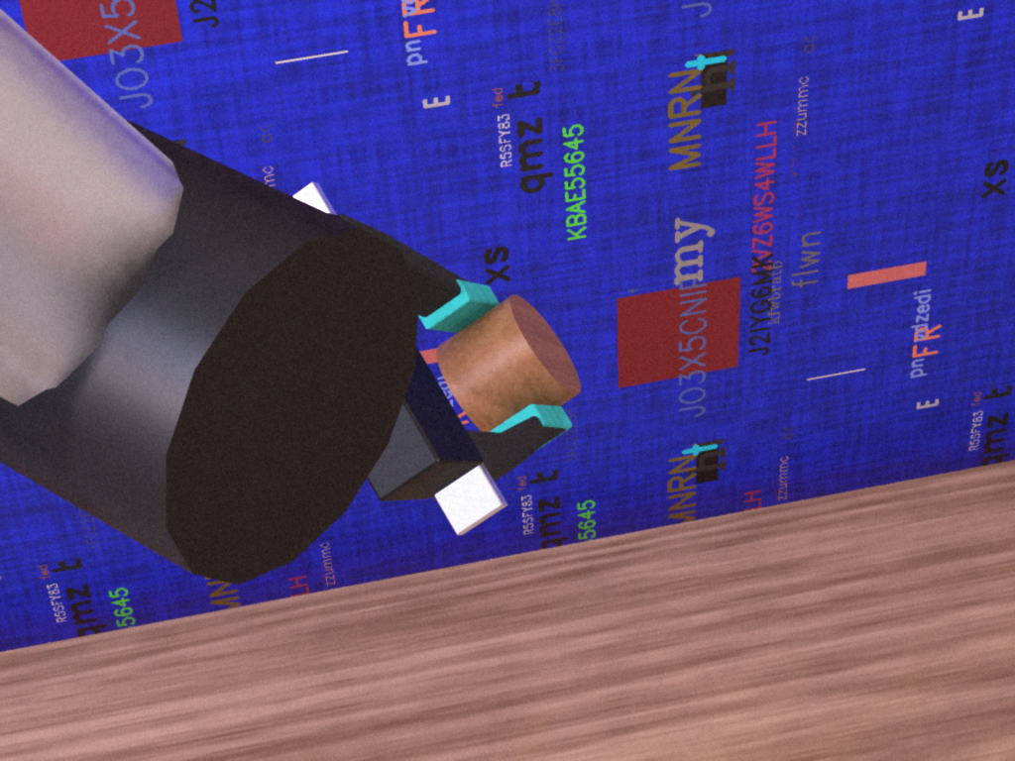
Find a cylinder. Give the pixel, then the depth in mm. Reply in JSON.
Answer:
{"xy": [507, 365], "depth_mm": 880}

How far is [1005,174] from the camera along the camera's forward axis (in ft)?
3.831

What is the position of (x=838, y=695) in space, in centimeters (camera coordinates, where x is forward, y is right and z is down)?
(116.7, 16.9, 16.1)

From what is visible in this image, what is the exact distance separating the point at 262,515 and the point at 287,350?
0.161 feet

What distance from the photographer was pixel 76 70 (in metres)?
1.010

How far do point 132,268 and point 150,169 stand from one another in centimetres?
2.8

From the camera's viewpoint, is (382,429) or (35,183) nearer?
(35,183)

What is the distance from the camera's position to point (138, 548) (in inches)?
48.00

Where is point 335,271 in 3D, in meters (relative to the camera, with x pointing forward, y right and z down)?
(0.585, -0.044, -0.028)

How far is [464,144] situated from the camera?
1082 millimetres

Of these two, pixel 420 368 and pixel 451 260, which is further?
pixel 451 260

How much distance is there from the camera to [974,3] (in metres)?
1.089

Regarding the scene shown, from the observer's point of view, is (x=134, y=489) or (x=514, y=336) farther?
(x=514, y=336)

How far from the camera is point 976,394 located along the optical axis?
4.184ft

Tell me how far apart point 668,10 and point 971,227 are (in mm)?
232

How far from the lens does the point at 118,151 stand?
564 millimetres

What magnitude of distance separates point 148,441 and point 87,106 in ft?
0.272

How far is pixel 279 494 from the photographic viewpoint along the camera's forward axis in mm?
605
